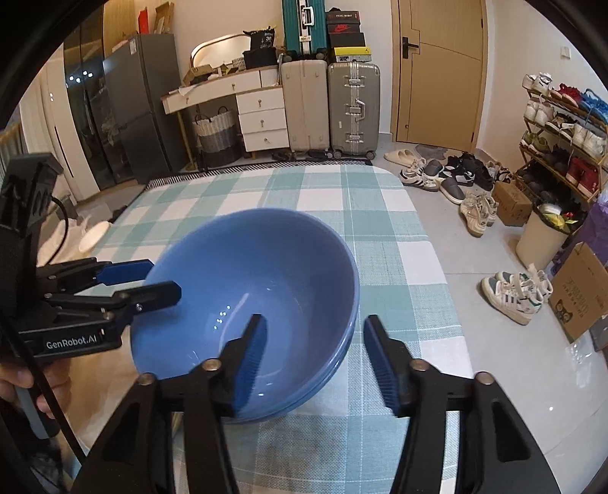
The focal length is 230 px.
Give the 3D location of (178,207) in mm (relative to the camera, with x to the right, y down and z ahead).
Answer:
(-326, -133, 478)

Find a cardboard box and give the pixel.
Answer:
[578,293]

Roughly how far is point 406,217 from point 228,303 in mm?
326

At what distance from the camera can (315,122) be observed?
158.2 centimetres

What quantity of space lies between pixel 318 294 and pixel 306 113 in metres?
1.782

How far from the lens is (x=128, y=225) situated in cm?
45.6

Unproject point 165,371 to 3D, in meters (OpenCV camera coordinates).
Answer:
(-0.112, 0.082, 0.135)

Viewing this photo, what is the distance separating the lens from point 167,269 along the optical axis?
18.3cm

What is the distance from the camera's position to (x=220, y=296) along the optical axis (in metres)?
0.211

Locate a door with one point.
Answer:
(437, 72)

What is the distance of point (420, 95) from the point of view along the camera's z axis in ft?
5.653

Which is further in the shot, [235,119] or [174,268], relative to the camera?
[235,119]

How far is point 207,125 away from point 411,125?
199.1 centimetres

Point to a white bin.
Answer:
(540,236)

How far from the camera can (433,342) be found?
0.228m

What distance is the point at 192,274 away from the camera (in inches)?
7.84

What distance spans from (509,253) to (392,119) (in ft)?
5.841

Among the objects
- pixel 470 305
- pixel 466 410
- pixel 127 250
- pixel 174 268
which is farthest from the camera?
pixel 470 305

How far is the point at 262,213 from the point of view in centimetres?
20.6

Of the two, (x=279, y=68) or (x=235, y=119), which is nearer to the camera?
(x=279, y=68)
